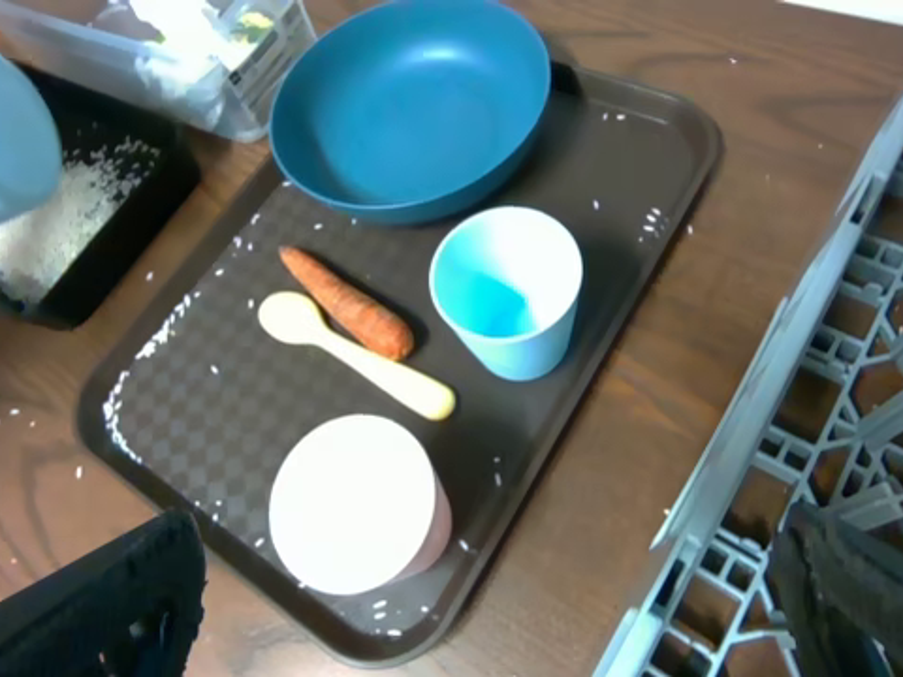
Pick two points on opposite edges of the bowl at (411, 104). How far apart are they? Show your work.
True size ≈ 19.2 cm
Edges: (273, 111), (542, 111)
Size in pixels = 542 − 273 = 269 px
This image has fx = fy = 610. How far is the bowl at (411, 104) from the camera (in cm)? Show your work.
Distance from the camera = focal length × true size ÷ size in pixels = 610 × 19.2 ÷ 269 = 43.5 cm
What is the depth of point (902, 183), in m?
0.363
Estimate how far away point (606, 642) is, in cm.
30.3
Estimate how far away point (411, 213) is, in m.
0.389
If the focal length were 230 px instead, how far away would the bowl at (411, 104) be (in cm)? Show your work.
Distance from the camera = focal length × true size ÷ size in pixels = 230 × 19.2 ÷ 269 = 16.4 cm
